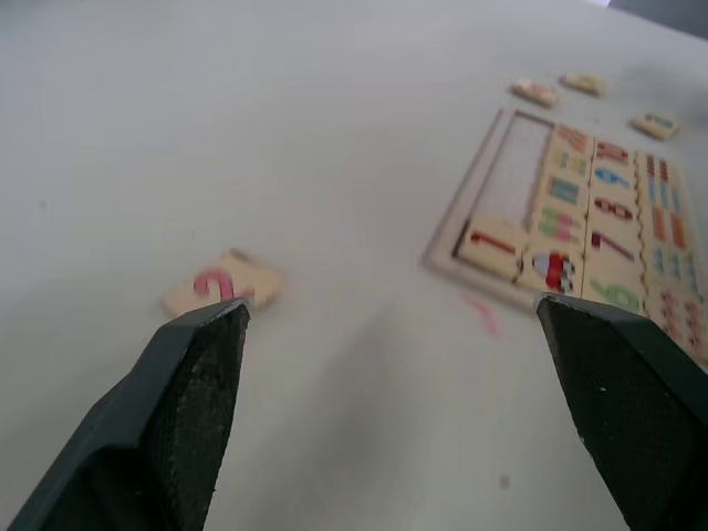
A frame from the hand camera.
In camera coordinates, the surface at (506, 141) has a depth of 28.6 centimetres.
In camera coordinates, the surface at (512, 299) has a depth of 18.2 centimetres.
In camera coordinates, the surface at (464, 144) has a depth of 27.4 centimetres.
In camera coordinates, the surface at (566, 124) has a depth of 32.6 centimetres.
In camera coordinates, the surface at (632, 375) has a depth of 6.9 centimetres.
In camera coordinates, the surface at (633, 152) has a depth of 30.0 centimetres.
